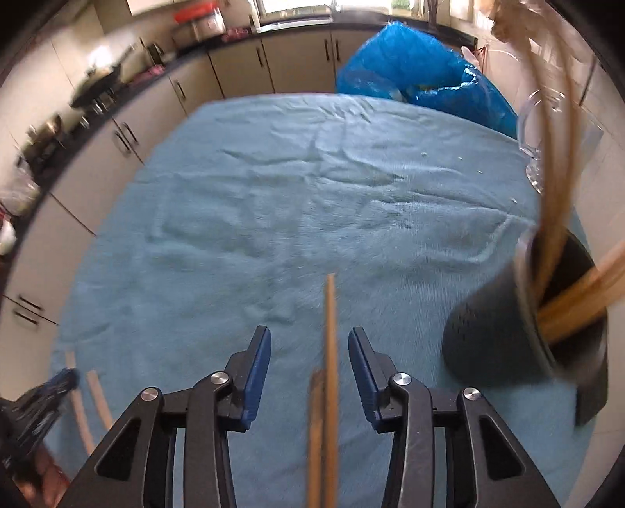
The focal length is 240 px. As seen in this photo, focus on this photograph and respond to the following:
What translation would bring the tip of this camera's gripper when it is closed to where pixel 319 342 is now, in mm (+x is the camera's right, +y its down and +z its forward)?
(7, 13, 32)

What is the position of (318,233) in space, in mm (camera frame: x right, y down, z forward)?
(9, -31, 200)

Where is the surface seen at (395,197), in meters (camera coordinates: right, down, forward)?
(0.082, -0.069, 0.209)

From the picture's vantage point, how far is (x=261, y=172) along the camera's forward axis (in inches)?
9.69

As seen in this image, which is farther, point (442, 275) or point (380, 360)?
point (442, 275)

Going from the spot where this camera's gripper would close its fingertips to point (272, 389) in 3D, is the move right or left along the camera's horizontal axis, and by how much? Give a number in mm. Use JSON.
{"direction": "left", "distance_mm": 25}

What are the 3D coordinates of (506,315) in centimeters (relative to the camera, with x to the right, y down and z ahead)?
(8.8, 2.0, 7.8)

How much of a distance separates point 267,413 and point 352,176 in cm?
22.3

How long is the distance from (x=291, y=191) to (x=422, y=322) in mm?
168

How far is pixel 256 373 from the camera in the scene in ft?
0.261

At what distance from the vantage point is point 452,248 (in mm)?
179

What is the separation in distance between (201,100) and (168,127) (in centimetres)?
31.8

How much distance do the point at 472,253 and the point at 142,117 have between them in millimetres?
1231

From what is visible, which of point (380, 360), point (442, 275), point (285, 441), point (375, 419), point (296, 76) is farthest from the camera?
point (296, 76)

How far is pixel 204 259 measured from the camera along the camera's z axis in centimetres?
20.3

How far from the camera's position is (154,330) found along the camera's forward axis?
17.7 centimetres

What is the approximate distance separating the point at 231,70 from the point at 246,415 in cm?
161.0

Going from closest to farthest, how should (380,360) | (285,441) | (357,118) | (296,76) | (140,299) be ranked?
(380,360) < (285,441) < (140,299) < (357,118) < (296,76)

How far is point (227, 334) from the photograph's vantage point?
17.0 centimetres

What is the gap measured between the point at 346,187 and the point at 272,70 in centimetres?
131.3

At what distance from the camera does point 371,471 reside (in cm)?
11.5

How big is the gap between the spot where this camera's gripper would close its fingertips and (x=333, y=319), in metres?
0.039

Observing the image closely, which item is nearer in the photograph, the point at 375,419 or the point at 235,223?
the point at 375,419

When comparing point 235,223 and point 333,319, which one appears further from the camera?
point 235,223

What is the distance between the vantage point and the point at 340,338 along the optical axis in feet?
0.526

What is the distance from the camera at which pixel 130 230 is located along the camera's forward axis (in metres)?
0.238

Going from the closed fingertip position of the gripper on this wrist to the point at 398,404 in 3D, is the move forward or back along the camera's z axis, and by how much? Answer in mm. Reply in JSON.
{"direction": "back", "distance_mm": 64}
